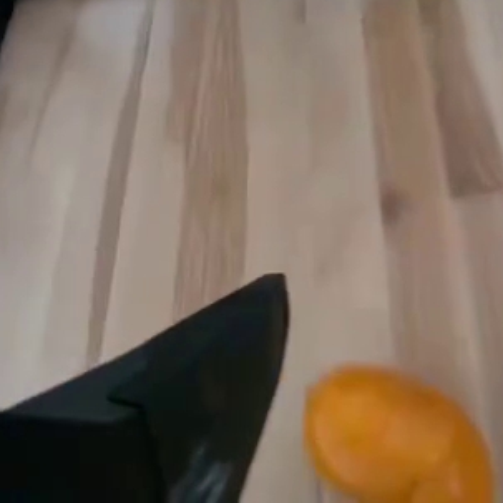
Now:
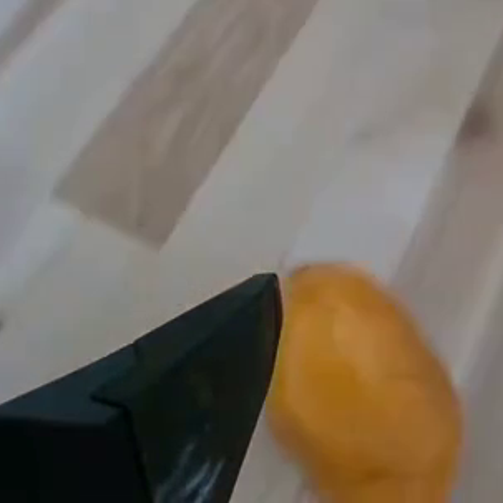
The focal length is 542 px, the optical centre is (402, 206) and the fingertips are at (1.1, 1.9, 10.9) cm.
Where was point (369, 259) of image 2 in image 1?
[357, 353]
